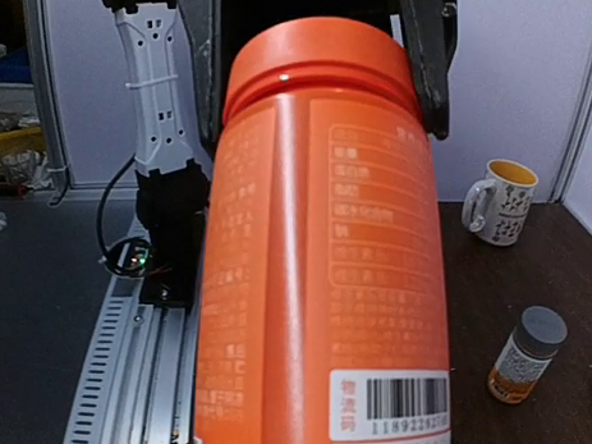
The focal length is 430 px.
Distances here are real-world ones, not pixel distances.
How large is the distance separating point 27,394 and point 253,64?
0.464 meters

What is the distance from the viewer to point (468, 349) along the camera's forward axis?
0.480m

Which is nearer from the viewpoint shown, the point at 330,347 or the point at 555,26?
the point at 330,347

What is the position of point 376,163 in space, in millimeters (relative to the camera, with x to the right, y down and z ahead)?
(15, -11, 78)

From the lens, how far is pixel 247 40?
148 millimetres

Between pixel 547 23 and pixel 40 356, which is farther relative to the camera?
pixel 547 23

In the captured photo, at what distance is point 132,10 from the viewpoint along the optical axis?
0.399 metres

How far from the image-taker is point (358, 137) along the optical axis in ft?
0.259

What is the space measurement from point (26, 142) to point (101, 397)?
0.655 m

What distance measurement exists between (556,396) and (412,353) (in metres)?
0.483

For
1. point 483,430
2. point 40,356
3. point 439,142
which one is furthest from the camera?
point 439,142

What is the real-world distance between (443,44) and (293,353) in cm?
8.0

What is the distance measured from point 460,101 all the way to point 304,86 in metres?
0.732

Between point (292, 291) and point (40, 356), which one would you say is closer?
point (292, 291)

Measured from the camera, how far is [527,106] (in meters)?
0.739

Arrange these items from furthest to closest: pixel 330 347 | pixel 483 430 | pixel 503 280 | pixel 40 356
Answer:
pixel 503 280, pixel 40 356, pixel 483 430, pixel 330 347

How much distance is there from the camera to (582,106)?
0.732 metres

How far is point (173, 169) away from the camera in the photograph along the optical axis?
1.597 feet

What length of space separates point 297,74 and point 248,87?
12 millimetres

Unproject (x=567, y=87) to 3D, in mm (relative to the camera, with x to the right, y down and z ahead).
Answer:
(538, -272, 721)

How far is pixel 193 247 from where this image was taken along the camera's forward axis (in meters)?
0.552

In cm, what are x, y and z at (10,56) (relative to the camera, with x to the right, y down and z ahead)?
(-65.7, -37.9, 80.2)

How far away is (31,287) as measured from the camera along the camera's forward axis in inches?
20.61
